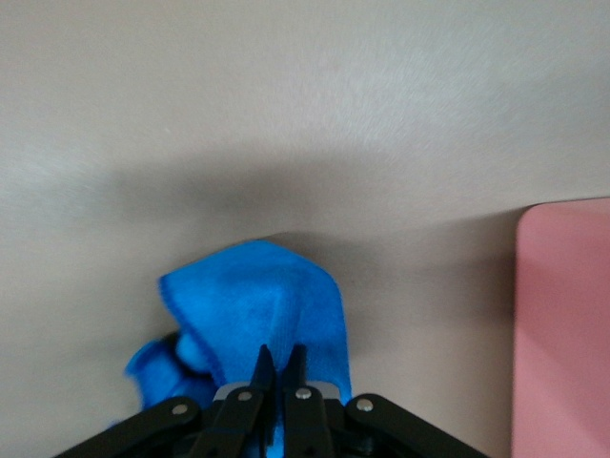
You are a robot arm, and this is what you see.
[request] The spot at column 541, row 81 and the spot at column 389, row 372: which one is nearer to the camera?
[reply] spot at column 541, row 81
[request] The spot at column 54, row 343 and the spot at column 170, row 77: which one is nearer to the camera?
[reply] spot at column 170, row 77
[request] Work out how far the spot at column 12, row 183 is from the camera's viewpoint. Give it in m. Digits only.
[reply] 0.19
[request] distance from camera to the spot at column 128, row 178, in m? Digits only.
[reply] 0.19
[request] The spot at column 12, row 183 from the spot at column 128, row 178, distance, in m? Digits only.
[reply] 0.06
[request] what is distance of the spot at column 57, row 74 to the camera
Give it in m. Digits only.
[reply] 0.18
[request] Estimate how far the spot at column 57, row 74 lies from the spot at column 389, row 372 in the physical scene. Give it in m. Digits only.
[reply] 0.23
